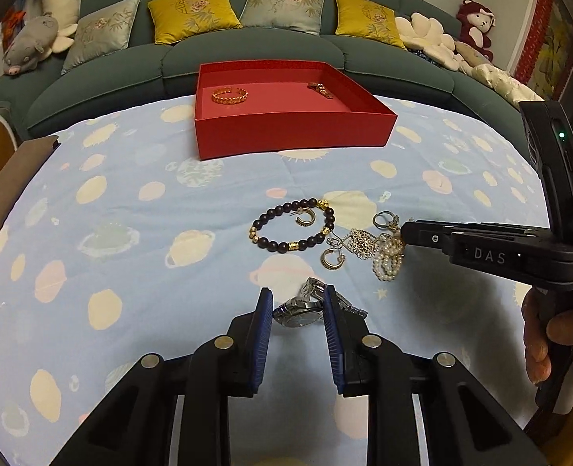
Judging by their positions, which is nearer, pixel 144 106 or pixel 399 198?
pixel 399 198

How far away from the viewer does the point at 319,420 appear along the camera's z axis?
0.390ft

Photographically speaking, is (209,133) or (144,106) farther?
(144,106)

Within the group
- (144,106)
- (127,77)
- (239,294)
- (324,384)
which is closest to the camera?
(324,384)

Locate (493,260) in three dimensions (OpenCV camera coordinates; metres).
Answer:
(0.100, 0.014, 0.088)

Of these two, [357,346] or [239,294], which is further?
[239,294]

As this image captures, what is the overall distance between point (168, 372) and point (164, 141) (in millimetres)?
284

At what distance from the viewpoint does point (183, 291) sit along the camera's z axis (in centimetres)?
16.4

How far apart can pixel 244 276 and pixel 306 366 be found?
0.252ft

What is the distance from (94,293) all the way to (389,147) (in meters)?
0.372

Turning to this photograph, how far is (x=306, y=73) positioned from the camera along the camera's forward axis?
0.406 m

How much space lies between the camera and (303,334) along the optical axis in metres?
0.154

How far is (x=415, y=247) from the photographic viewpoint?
0.674 feet

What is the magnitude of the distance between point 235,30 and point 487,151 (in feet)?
3.646

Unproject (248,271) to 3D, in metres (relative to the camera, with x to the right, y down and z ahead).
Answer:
(-0.028, 0.028, 0.178)

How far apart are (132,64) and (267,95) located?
0.712 meters

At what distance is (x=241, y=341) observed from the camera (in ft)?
0.270

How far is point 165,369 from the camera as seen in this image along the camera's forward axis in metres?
0.066

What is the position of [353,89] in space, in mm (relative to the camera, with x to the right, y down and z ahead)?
(105, -230, 336)

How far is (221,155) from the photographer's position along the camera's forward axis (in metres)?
0.251

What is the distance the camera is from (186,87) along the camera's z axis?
2.415 ft

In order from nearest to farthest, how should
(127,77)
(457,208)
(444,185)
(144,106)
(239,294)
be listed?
(239,294) < (457,208) < (444,185) < (144,106) < (127,77)

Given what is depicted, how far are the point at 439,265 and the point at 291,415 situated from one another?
0.178m
